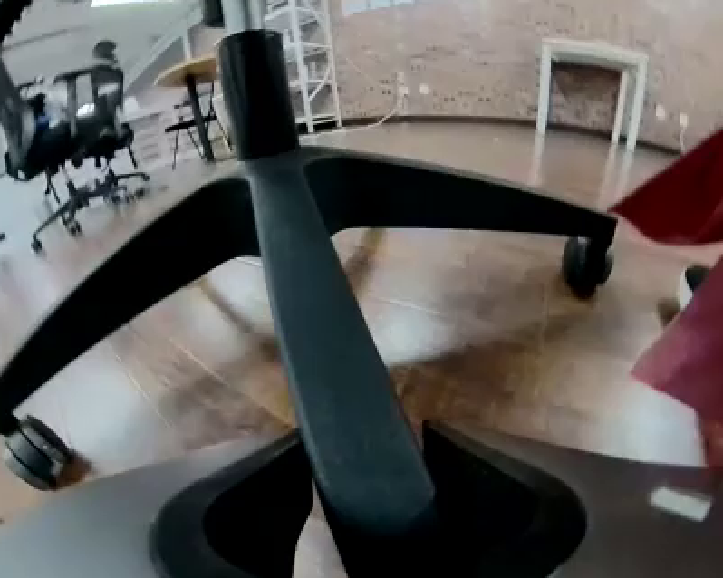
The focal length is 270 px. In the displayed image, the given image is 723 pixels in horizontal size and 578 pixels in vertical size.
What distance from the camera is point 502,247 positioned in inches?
15.02

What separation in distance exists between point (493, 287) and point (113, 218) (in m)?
1.569

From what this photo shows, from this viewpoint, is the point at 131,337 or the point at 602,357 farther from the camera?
the point at 131,337

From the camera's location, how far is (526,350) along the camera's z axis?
22.8cm

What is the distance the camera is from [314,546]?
0.128 metres

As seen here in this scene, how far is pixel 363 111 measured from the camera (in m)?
3.032

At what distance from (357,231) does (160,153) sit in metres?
3.908

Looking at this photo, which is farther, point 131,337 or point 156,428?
point 131,337

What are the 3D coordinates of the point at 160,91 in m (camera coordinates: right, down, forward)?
(-2.448, -2.439, 2.503)

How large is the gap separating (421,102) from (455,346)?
10.675 ft

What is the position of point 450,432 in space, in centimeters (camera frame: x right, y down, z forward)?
(3.5, 5.6, 9.7)

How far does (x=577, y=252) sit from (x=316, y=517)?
0.361 m

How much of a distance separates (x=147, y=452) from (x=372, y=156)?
30.3 cm

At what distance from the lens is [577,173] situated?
30.76 inches

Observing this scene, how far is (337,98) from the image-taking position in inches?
120.71

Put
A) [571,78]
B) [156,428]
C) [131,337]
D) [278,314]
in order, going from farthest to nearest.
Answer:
[571,78], [131,337], [156,428], [278,314]

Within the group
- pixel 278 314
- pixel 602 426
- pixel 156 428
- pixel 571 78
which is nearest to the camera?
pixel 278 314

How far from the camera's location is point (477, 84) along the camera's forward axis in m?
2.285

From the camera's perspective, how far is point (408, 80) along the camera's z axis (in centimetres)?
258.4

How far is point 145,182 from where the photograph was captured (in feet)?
6.150

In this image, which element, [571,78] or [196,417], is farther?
[571,78]

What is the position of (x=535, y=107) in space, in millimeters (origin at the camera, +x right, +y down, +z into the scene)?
(1678, -1774, 2137)

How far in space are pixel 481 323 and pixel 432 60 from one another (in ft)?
10.701
